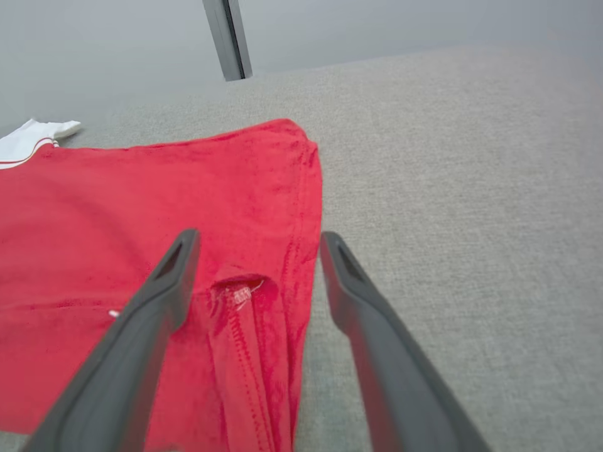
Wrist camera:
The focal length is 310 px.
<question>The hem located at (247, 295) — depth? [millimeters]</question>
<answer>160 mm</answer>
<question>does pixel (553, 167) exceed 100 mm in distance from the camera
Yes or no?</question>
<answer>yes</answer>
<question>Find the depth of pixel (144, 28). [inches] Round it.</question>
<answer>22 in</answer>
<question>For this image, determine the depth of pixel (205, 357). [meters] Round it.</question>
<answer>0.15 m</answer>
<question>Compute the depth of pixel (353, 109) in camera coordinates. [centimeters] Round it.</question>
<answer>29 cm</answer>
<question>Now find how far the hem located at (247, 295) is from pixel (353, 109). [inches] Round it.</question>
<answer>8 in</answer>
